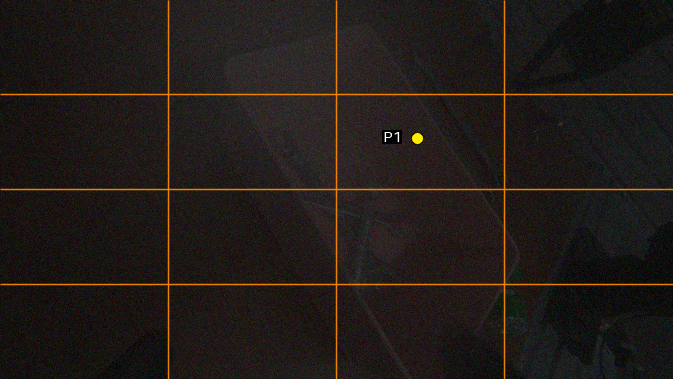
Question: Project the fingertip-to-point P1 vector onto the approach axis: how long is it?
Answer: About 7.6 inches

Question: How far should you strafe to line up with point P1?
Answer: 4.0 inches to the right

